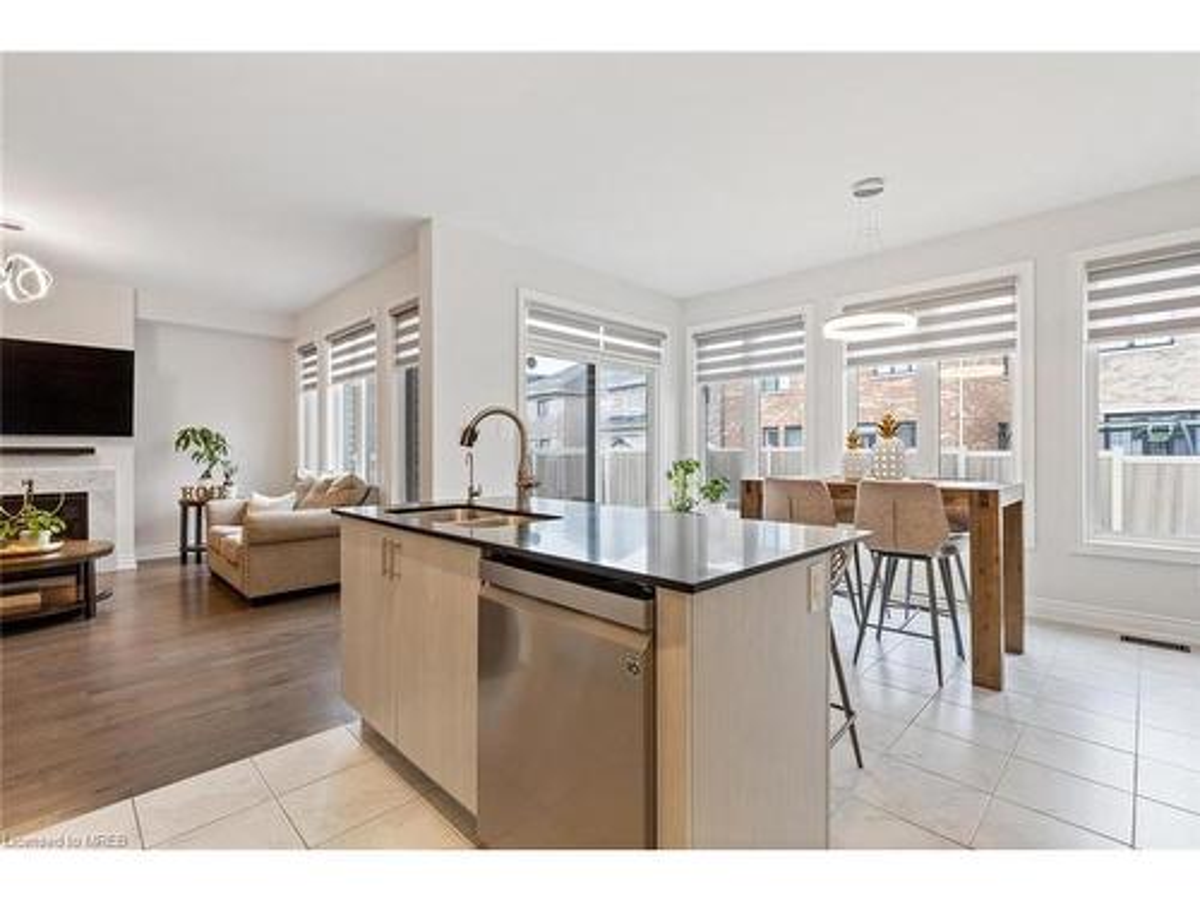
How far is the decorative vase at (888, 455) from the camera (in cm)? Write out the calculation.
Edges: (890, 437), (890, 480)
Physical size ≈ 25.1 cm
Apparent size = 480 - 437 = 43 px
Focal length ≈ 560 px
Depth = focal length * physical size / apparent size = 560 * 25.1 / 43 = 326.9 cm
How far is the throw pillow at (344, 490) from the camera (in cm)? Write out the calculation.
Edges: (326, 490), (368, 490)
Physical size ≈ 35.7 cm
Apparent size = 368 - 326 = 42 px
Depth = focal length * physical size / apparent size = 560 * 35.7 / 42 = 476.0 cm
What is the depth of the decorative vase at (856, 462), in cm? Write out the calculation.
Edges: (856, 448), (856, 480)
Physical size ≈ 20.5 cm
Apparent size = 480 - 448 = 32 px
Depth = focal length * physical size / apparent size = 560 * 20.5 / 32 = 358.8 cm
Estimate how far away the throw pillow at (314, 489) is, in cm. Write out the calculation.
Edges: (295, 483), (332, 483)
Physical size ≈ 32.3 cm
Apparent size = 332 - 295 = 37 px
Depth = focal length * physical size / apparent size = 560 * 32.3 / 37 = 488.9 cm
